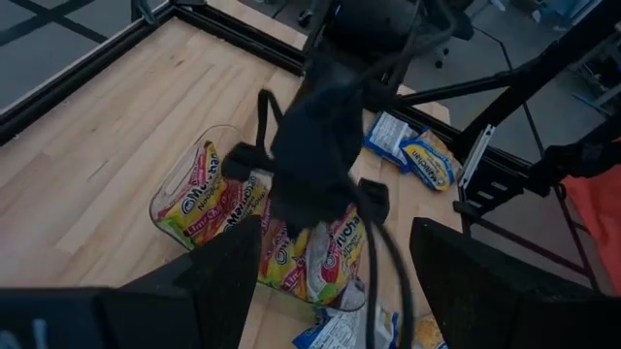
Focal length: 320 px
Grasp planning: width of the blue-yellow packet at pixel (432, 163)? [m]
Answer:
My estimate is 0.129 m.
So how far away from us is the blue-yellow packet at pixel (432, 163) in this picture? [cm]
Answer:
Its depth is about 66.2 cm.
